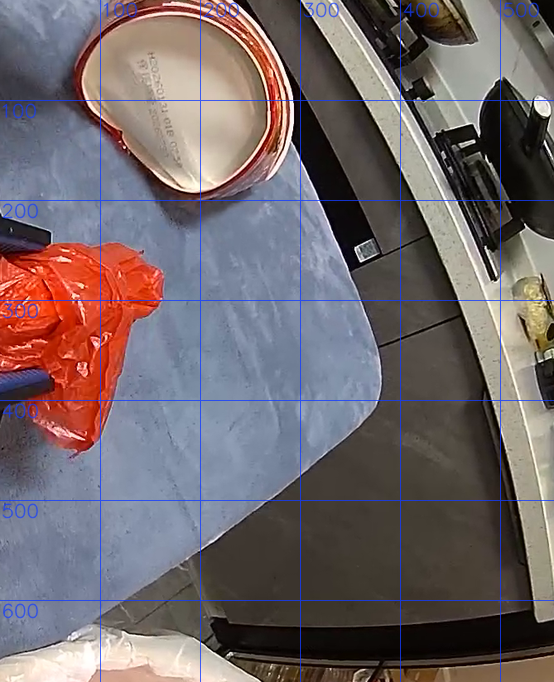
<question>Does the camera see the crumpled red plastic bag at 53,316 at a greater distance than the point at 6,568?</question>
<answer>No</answer>
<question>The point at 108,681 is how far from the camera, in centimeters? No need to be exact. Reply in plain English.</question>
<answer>About 25 centimetres.</answer>
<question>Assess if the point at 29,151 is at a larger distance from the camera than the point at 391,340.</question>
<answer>No</answer>
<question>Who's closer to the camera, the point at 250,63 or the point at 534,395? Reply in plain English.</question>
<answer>The point at 250,63 is closest.</answer>
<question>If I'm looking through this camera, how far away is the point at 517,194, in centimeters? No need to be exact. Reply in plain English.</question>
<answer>About 81 centimetres.</answer>
